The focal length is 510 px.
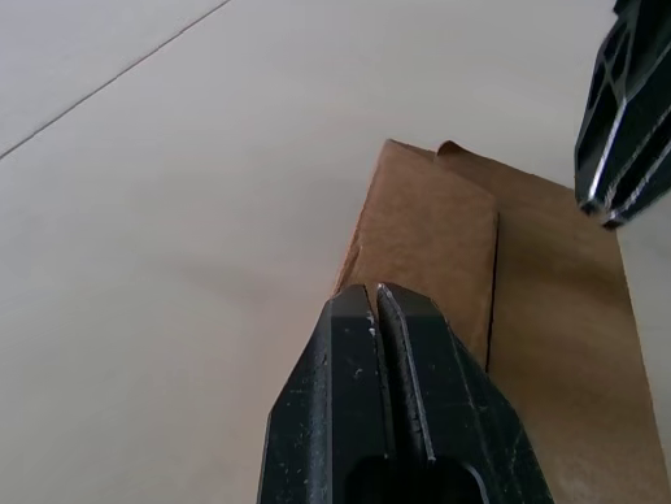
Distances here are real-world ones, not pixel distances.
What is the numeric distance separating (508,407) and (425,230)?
6.3cm

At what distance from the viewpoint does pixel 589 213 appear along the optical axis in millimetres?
94

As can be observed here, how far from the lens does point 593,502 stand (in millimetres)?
88

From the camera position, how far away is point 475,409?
61 millimetres

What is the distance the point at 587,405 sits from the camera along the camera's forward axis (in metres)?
0.102

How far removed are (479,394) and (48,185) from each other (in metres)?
0.193

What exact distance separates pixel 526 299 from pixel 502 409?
5.8 centimetres

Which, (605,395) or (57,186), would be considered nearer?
(605,395)

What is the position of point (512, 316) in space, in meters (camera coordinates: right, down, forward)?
(0.038, 0.014, 0.112)

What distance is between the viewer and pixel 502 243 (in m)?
0.125

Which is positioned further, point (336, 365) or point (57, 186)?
point (57, 186)

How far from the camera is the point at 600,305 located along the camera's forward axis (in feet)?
0.390

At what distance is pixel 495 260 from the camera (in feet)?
0.394

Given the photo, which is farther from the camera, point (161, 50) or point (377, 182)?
point (161, 50)

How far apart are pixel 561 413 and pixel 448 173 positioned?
6.9cm

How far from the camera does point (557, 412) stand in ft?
0.327

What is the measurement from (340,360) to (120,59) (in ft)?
0.844

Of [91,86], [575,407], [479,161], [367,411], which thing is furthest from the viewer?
[91,86]

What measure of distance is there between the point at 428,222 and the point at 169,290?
9.3 centimetres

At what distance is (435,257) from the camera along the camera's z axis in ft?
0.380

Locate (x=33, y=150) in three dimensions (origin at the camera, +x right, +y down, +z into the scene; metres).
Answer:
(-0.126, -0.042, 0.210)

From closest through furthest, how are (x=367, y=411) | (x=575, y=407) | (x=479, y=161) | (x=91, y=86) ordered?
(x=367, y=411) → (x=575, y=407) → (x=479, y=161) → (x=91, y=86)

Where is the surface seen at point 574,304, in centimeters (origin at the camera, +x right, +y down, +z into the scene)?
(5.5, 1.2, 11.8)
